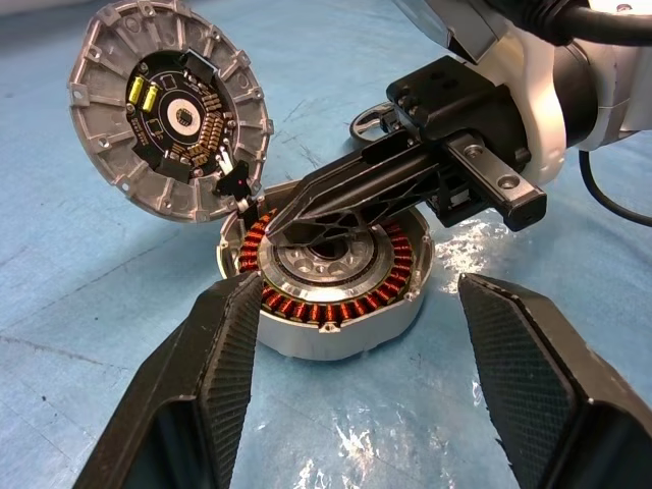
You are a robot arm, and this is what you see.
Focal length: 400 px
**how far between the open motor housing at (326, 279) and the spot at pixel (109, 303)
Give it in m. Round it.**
The distance is about 0.11 meters.

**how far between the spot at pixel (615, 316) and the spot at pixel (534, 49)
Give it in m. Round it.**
The distance is about 0.14 meters.

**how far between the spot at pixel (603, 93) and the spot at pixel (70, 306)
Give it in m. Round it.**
The distance is about 0.24 meters.

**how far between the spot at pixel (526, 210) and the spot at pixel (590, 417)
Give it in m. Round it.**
The distance is about 0.07 meters.

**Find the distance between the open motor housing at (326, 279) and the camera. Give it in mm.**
Its depth is about 166 millimeters.

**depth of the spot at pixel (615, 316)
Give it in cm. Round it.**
It's about 19 centimeters away.

